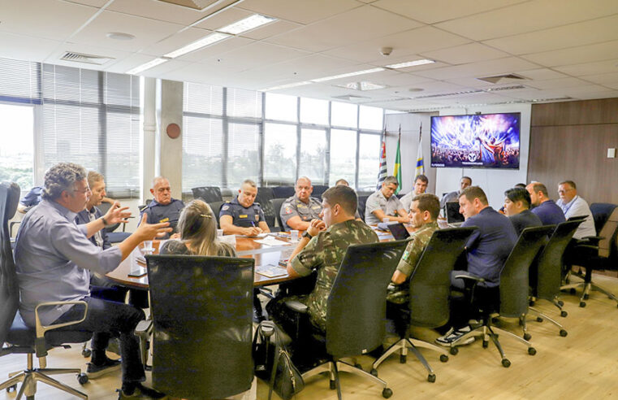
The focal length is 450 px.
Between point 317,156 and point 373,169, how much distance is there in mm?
1948

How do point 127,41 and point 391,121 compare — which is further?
point 391,121

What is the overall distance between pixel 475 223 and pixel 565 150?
5455mm

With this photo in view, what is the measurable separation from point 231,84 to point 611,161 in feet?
21.4

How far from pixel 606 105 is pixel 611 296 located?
3.75 meters

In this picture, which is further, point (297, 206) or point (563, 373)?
point (297, 206)

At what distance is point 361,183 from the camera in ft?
37.0

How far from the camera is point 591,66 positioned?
17.2 feet

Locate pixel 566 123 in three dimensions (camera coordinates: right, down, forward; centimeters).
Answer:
(463, -137, 804)

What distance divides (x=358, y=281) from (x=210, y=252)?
88cm

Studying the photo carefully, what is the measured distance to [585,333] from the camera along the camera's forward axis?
4.39m

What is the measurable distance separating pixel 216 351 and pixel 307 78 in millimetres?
5344

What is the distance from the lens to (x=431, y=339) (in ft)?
13.4

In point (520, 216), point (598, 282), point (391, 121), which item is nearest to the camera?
point (520, 216)

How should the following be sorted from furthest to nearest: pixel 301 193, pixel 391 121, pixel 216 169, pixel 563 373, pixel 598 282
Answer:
pixel 391 121
pixel 216 169
pixel 598 282
pixel 301 193
pixel 563 373

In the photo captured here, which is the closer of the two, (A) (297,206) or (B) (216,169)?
(A) (297,206)

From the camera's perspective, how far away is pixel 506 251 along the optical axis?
3.71 m

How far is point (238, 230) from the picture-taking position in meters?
4.59

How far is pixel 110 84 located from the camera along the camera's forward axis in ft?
23.8

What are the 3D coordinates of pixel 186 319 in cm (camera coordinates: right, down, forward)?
(-58, 56, 210)

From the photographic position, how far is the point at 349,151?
1090 cm

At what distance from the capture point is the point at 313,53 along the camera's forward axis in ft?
16.8

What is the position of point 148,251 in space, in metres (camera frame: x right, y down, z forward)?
(-1.26, 0.40, 3.50)
